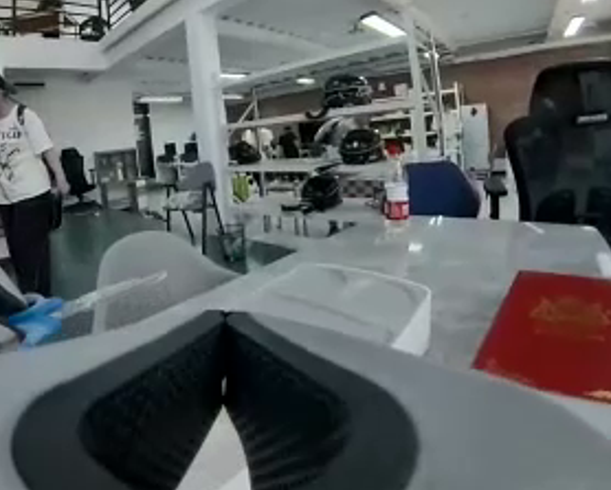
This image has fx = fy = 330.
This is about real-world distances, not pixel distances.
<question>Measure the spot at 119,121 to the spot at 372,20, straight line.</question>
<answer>Roughly 425.3 centimeters</answer>
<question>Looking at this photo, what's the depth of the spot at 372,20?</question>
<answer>Roughly 320.5 centimeters</answer>
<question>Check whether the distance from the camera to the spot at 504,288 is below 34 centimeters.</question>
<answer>No</answer>
